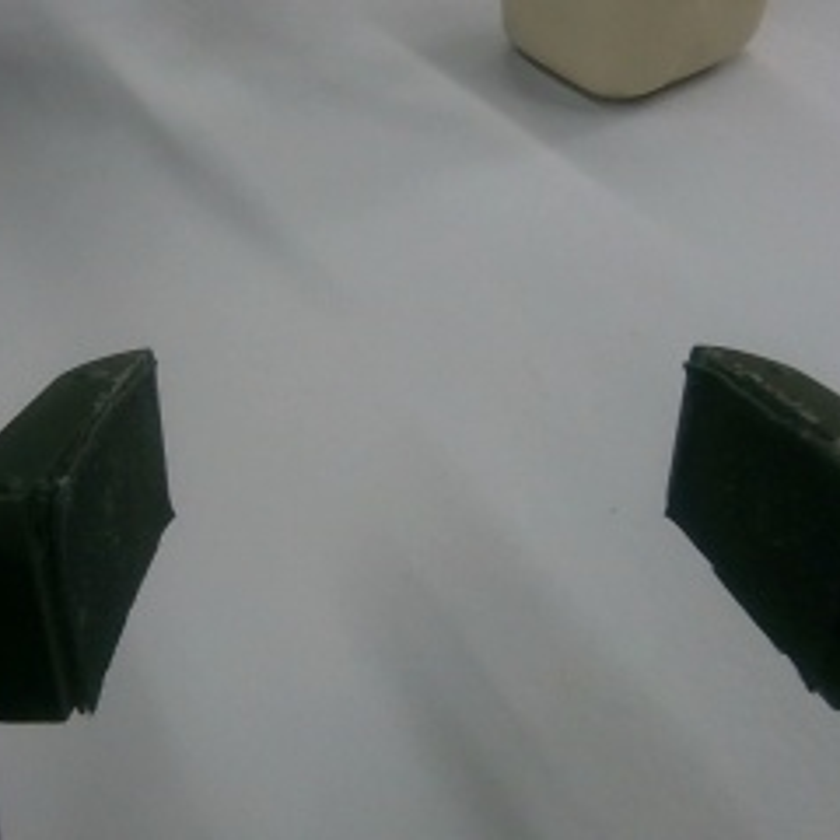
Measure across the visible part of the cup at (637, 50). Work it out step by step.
Real size ≈ 8.5 cm
Opposite edges: (519, 50), (743, 50)
Size in the image = 743 - 519 = 224 px
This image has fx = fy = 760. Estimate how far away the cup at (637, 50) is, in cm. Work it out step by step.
Depth = focal length · real size / size in the image = 760 · 8.5 / 224 = 28.8 cm
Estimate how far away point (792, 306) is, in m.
0.219
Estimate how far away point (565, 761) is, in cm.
15.3
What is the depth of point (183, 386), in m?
0.227
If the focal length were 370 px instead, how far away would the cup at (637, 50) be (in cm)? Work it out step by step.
Depth = focal length · real size / size in the image = 370 · 8.5 / 224 = 14.0 cm
